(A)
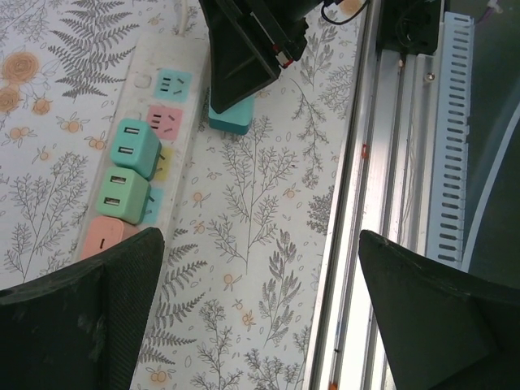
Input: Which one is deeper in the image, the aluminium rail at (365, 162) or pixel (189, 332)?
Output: That's the aluminium rail at (365, 162).
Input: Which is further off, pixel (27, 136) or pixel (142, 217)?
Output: Probably pixel (27, 136).
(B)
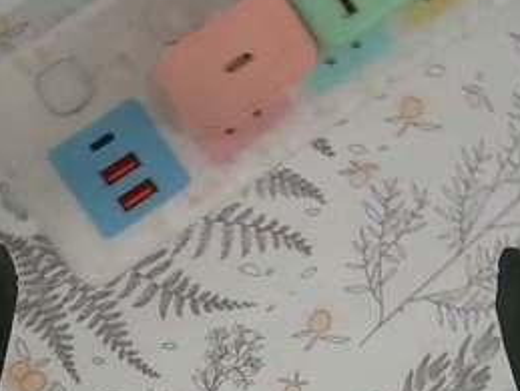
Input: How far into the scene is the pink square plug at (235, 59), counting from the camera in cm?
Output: Its depth is about 21.8 cm.
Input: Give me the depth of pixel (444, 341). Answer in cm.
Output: Looks like 31.2 cm.
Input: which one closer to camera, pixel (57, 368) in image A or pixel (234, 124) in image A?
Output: Pixel (57, 368) in image A, by the look of it.
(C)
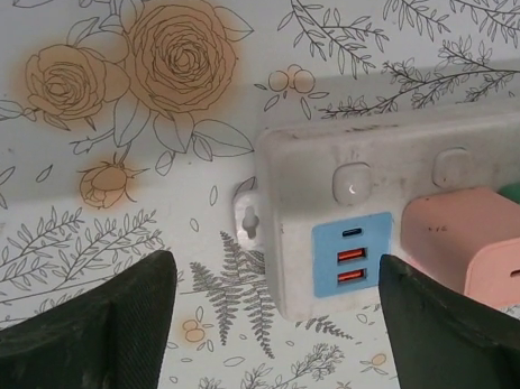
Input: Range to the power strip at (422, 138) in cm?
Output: About 16.4 cm.
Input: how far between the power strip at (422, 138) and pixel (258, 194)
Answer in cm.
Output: Close to 6.7 cm.
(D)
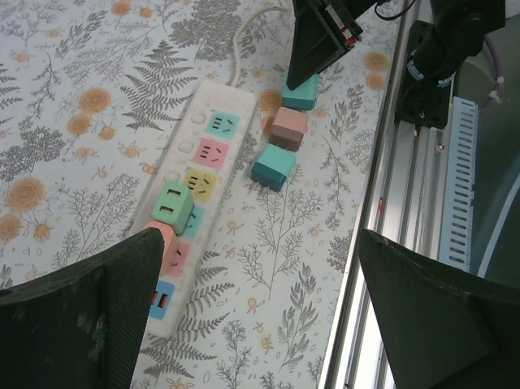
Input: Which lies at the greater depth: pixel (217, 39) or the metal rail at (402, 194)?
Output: Pixel (217, 39) is more distant.
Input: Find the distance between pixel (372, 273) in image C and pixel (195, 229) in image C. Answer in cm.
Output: Approximately 7.7 cm.
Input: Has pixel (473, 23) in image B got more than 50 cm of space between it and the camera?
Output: No.
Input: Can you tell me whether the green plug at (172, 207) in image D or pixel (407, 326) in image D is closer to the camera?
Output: It looks like pixel (407, 326) in image D is nearer.
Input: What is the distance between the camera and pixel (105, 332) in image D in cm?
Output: I'd say 9.6 cm.
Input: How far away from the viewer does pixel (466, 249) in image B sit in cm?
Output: It's roughly 31.2 cm from the lens.
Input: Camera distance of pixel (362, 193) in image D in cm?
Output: It's roughly 39.8 cm from the lens.
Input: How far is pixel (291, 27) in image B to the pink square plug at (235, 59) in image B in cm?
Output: Straight line: 1.8 cm.
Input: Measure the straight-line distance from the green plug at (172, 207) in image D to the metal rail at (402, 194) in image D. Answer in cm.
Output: 28.3 cm
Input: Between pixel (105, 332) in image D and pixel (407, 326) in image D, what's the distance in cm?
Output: My estimate is 9.3 cm.
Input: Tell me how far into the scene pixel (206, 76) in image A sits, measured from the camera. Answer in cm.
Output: 33.8 cm, roughly.
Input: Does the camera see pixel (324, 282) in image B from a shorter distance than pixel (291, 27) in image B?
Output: No.
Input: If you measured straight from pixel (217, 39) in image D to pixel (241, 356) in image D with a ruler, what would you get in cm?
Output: About 43.2 cm.
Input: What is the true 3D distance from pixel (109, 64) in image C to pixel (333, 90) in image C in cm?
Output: Best guess: 8.7 cm.
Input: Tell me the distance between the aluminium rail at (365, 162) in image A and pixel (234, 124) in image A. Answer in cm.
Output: roughly 14.9 cm
